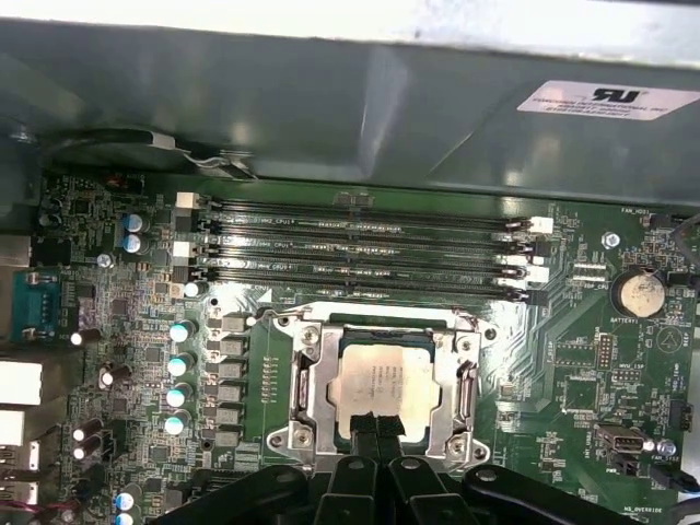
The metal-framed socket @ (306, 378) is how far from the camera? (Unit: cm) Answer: 19.5 cm.
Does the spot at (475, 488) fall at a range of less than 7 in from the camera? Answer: Yes.
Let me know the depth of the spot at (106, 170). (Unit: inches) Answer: 7.6 in.
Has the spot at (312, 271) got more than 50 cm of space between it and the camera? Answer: No.
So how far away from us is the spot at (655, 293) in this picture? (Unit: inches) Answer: 7.7 in.
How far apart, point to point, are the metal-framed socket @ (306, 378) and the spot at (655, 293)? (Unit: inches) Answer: 6.4 in.
